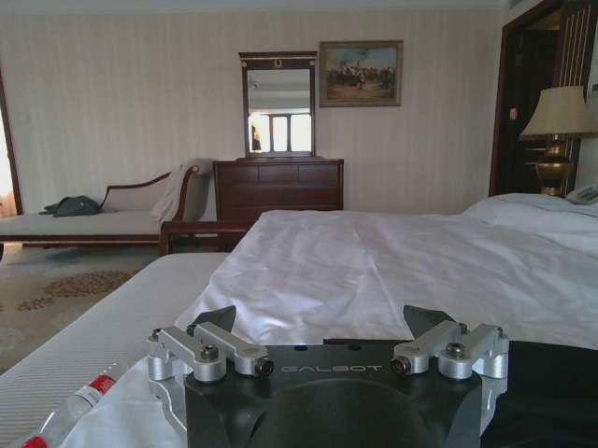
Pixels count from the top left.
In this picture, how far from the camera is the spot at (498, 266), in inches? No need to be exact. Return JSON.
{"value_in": 37}
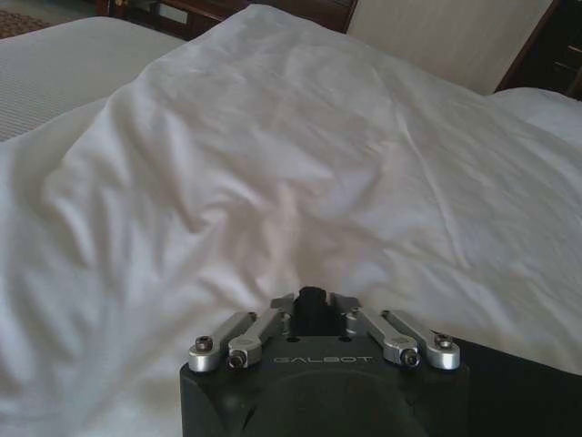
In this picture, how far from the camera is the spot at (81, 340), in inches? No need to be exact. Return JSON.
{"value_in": 7}
